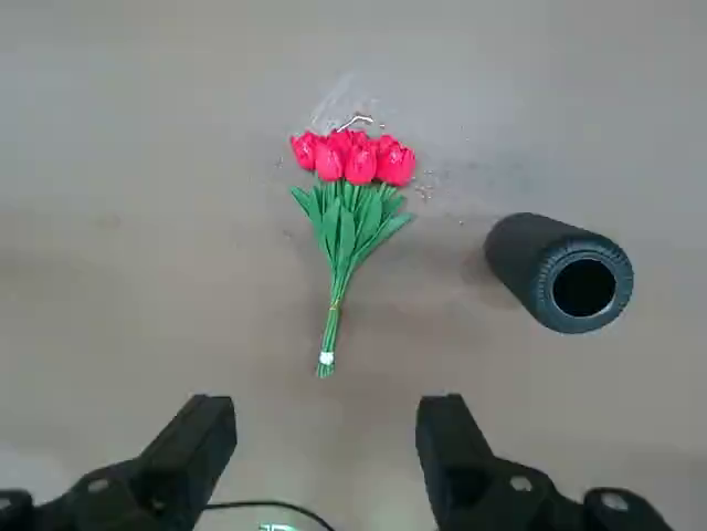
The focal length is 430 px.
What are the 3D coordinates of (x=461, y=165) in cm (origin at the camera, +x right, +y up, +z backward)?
(13.3, 13.4, -54.6)

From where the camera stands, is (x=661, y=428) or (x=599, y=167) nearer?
(x=599, y=167)

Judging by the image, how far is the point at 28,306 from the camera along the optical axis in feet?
2.106

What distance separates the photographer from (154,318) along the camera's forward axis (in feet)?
2.063

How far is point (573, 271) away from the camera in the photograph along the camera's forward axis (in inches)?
16.34

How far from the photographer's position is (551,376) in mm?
600

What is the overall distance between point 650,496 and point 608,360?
9.17 inches

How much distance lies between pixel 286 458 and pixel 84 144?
0.543 metres

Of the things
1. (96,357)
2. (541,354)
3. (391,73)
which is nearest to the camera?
(391,73)

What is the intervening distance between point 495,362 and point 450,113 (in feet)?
1.123

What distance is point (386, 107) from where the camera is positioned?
0.538m

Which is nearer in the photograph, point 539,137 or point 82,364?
point 539,137

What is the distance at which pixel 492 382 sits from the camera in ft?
1.999

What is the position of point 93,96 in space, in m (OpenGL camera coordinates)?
(-0.351, 0.231, -0.564)

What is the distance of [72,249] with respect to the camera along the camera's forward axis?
61.5 cm

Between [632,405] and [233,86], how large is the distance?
0.698 m

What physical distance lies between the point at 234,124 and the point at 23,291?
0.415m

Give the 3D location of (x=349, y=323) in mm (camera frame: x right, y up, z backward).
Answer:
(-10, -76, -606)

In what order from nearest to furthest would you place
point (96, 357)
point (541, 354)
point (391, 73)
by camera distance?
point (391, 73), point (541, 354), point (96, 357)

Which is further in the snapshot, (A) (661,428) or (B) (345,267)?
(A) (661,428)

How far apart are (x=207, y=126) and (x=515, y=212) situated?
419mm

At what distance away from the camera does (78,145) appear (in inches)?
22.85

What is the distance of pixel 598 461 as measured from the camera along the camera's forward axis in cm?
62.5
